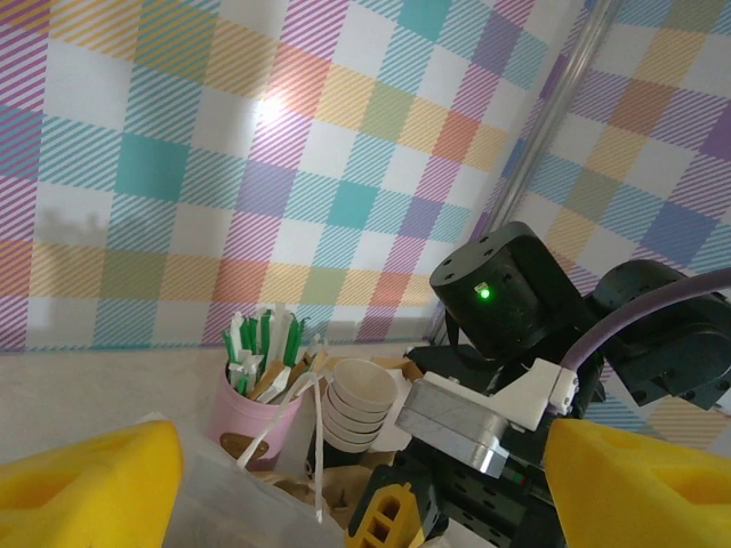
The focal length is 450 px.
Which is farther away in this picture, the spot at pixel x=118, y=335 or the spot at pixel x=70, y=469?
The spot at pixel x=118, y=335.
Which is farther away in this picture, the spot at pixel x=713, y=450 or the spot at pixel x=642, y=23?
The spot at pixel x=642, y=23.
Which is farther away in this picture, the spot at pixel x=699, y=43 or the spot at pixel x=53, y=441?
The spot at pixel x=699, y=43.
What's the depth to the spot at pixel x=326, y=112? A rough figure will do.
About 72 cm.
